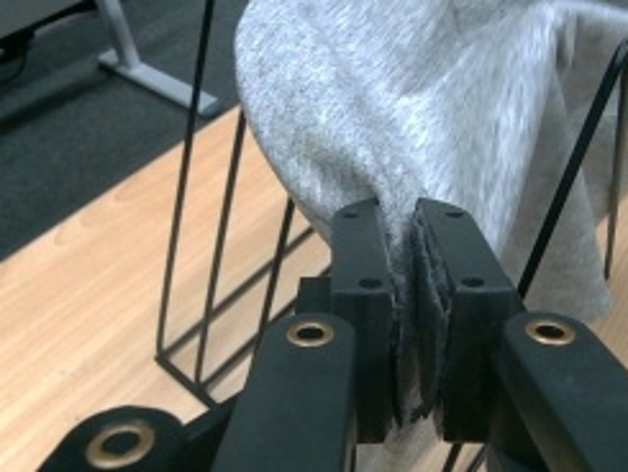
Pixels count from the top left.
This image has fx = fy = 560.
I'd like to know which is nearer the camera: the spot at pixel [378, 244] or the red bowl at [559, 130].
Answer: Can't see any red bowl.
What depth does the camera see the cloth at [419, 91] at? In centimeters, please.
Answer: 15.1 centimeters.
